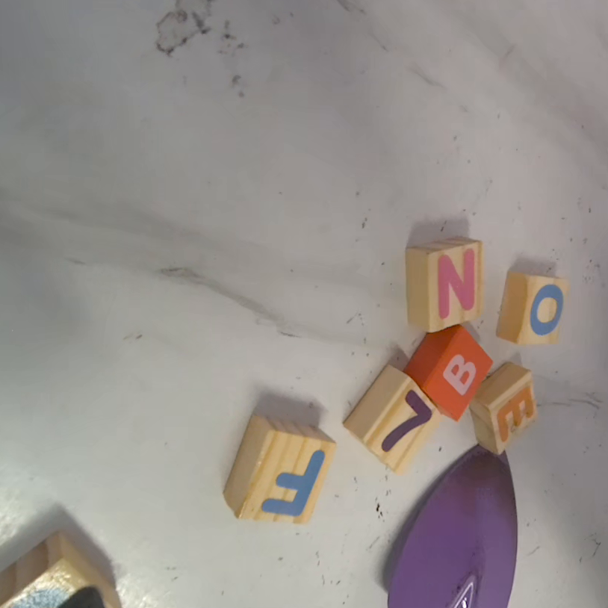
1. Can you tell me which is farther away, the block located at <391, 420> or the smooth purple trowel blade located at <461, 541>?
The smooth purple trowel blade.
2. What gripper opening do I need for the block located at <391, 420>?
Around 31 mm.
